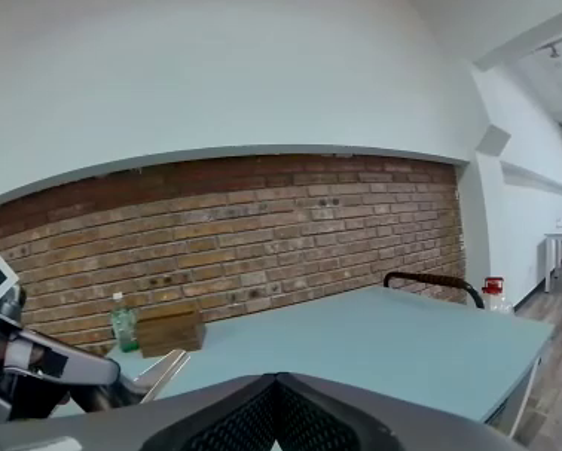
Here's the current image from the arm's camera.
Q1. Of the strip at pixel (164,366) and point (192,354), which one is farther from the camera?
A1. point (192,354)

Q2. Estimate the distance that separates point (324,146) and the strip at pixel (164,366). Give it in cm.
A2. ~96.4cm

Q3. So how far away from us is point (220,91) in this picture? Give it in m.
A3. ~0.831m

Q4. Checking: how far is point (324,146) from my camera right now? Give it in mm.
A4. ~959mm

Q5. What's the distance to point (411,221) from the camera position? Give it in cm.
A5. ~120.8cm

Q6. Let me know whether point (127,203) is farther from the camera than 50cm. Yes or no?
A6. yes

